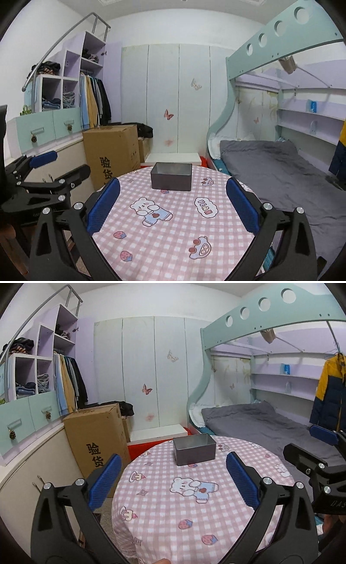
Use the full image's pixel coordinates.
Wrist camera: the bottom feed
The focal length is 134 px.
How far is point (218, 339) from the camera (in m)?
1.19
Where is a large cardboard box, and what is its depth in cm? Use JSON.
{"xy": [97, 442], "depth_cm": 86.6}
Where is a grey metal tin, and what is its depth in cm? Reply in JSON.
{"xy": [195, 453], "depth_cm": 42.9}
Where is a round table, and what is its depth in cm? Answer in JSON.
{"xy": [173, 503], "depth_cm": 27.9}
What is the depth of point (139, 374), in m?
1.49
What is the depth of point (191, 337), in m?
1.51
